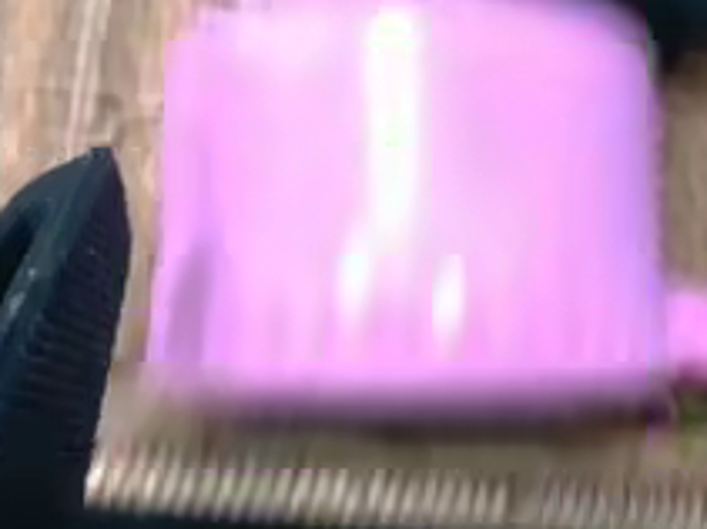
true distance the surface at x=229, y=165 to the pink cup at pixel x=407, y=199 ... 0.03 meters.
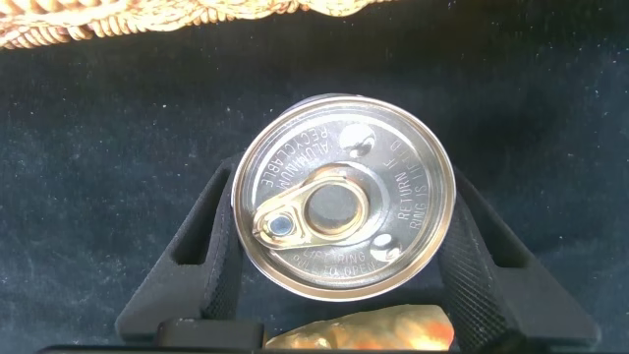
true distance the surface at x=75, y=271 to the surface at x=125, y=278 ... 0.02 meters.
